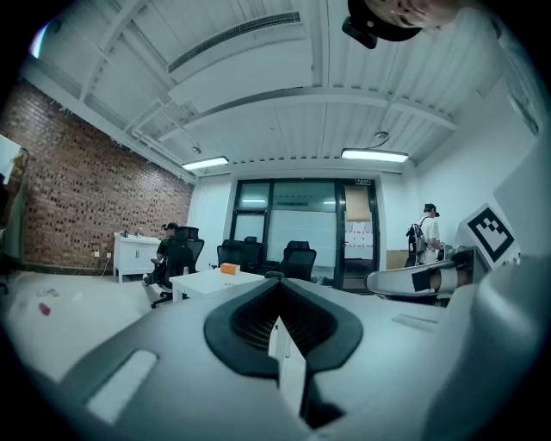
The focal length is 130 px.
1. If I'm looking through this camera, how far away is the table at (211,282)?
That's 777 millimeters.
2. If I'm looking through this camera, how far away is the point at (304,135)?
That's 2040 millimeters.
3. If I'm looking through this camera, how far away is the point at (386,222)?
That's 2160 millimeters.
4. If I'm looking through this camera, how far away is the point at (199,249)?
That's 1560 millimeters.
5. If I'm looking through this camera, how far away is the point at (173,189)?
That's 2714 millimeters.
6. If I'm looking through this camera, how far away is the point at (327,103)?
That's 1366 millimeters.
